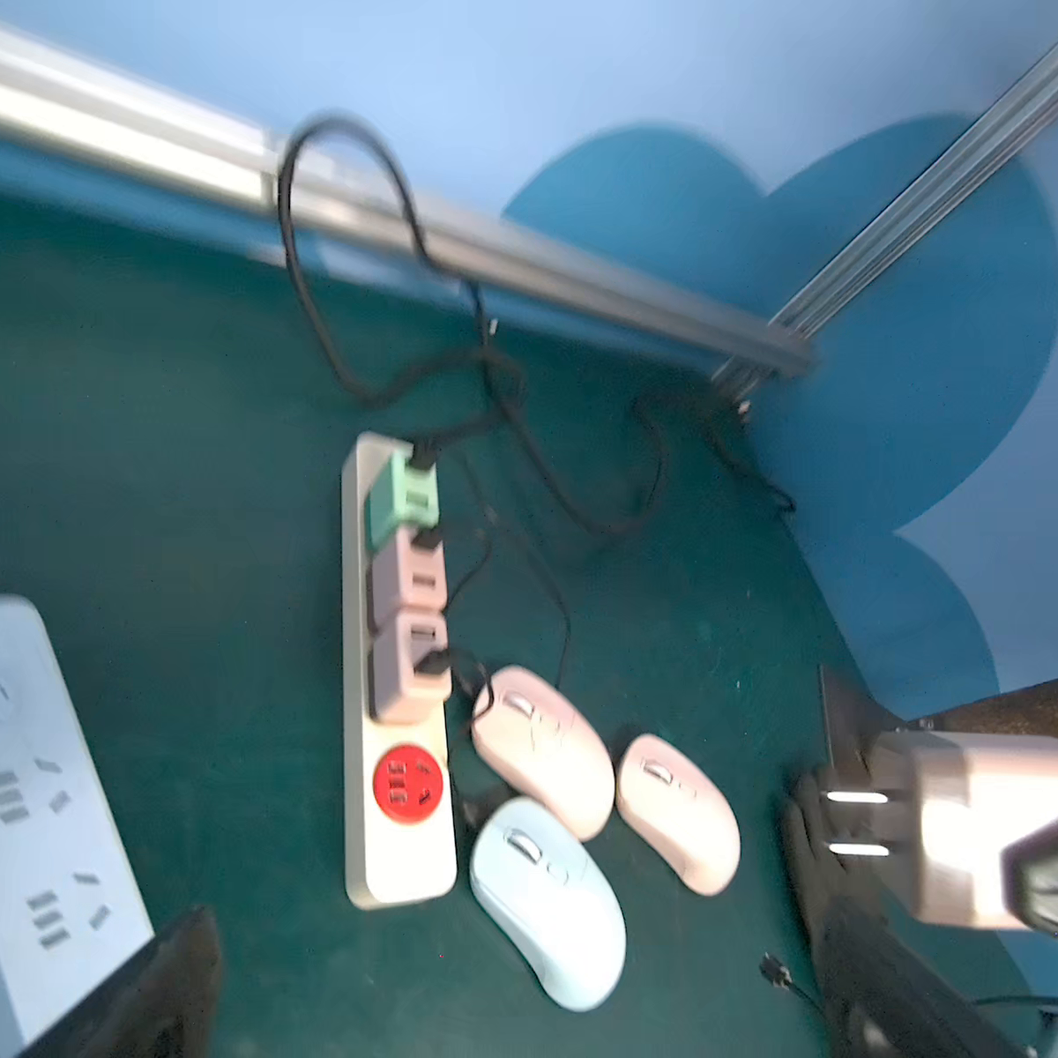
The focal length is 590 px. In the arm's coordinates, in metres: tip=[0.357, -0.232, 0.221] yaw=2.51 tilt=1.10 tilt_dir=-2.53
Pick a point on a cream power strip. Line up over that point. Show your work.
Cream power strip: pixel (401, 850)
Where the gripper would land: (246, 937)
Offset right in the image ≈ 0.054 m
Offset up in the image ≈ 0.032 m
Image right, in the arm's axes = (cos(yaw), sin(yaw)) = (cos(2.51), sin(2.51)) = (-0.807, 0.590)
Image up, in the arm's axes = (-sin(yaw), cos(yaw)) = (-0.590, -0.807)
Move = offset right × image right + offset up × image up = 0.054 × (-0.807, 0.590) + 0.032 × (-0.590, -0.807) = (-0.062, 0.006) m
New position = tip + move = (0.357, -0.232) + (-0.062, 0.006) = (0.295, -0.226) m
Distance to move = √((-0.062)² + 0.006²) = 0.062 m
Lined up to begin with (within 0.02 m)? 0.062 ≥ 0.02, so no
